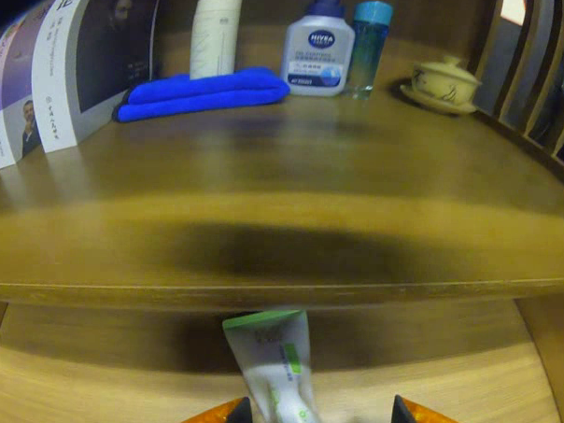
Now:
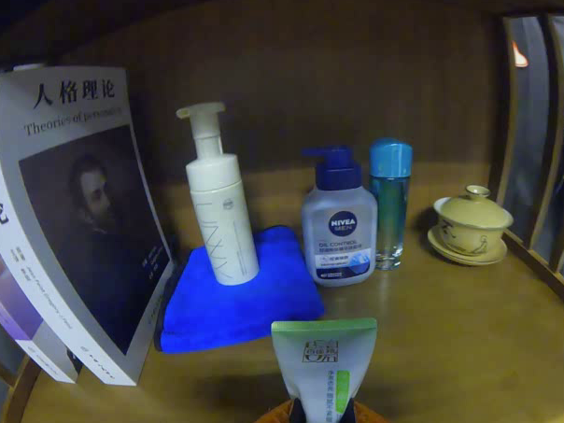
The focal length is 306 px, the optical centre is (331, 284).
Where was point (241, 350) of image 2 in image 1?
[194, 122]
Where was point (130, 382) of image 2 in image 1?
[72, 143]
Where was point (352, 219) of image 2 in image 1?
[330, 38]
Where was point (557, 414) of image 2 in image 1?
[534, 213]
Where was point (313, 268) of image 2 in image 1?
[285, 73]
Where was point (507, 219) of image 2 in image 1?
[477, 81]
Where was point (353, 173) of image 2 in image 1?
[339, 9]
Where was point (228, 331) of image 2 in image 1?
[188, 104]
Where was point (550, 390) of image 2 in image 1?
[521, 195]
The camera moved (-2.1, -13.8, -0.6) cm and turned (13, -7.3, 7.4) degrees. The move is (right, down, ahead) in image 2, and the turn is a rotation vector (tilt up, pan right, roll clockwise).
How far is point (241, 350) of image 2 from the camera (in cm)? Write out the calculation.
In image 1: (194, 122)
Lens distortion: too large to triangulate
Estimated depth ~ 22.2 cm
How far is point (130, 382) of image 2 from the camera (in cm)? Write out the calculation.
In image 1: (72, 143)
Lens distortion: too large to triangulate
Estimated depth ~ 18.3 cm
